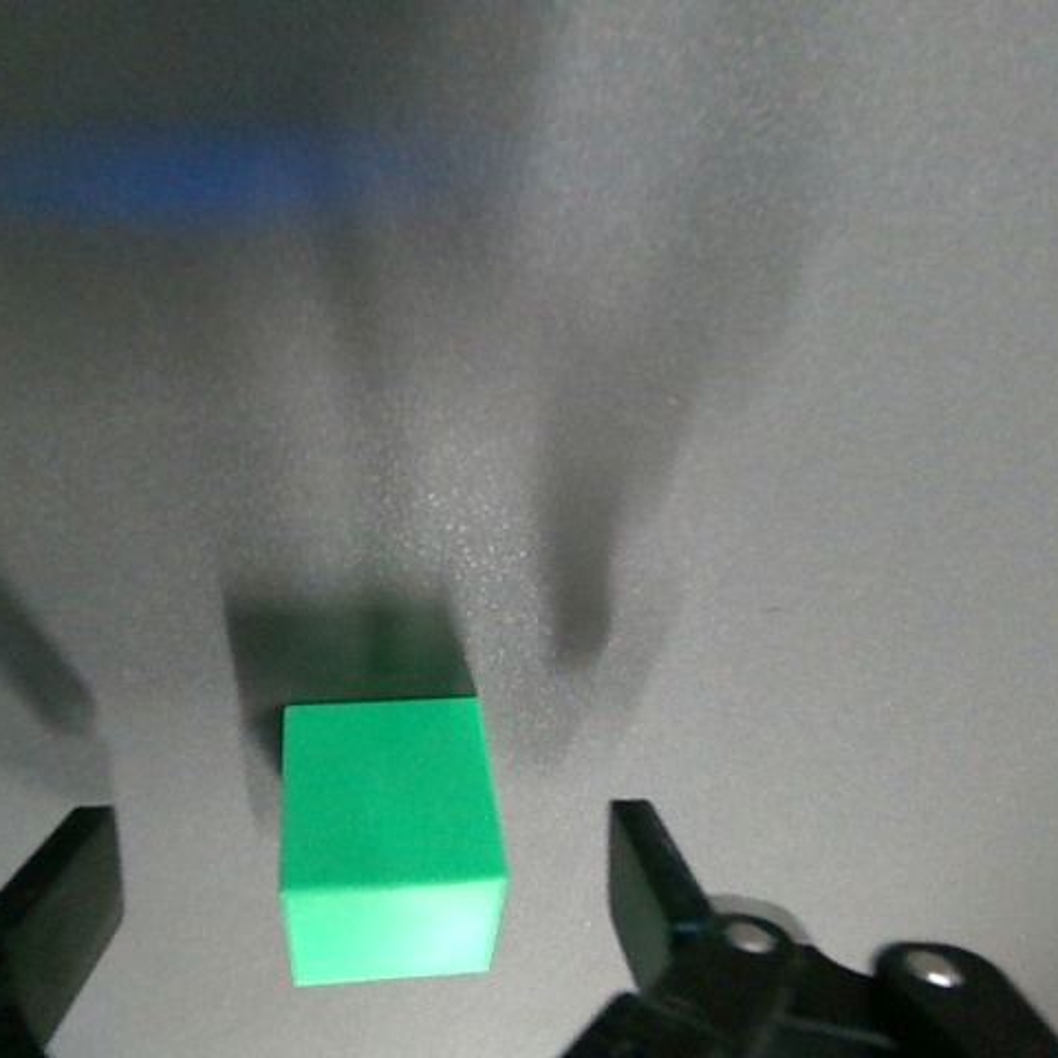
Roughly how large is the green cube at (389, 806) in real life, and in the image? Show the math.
Actual span: about 4.6 cm
Endpoints: (384, 701), (398, 976)
Span in pixels = sqrt((398 - 384)^2 + (976 - 701)^2) = 275 px
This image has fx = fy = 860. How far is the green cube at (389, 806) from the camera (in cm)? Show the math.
Depth = focal length * actual span / span in pixels = 860 * 4.6 / 275 = 14.4 cm
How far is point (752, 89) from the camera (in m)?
0.085
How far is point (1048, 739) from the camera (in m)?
0.173
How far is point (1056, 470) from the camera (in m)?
0.123
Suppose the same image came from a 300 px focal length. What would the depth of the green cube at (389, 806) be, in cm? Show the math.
Depth = focal length * actual span / span in pixels = 300 * 4.6 / 275 = 5.0 cm
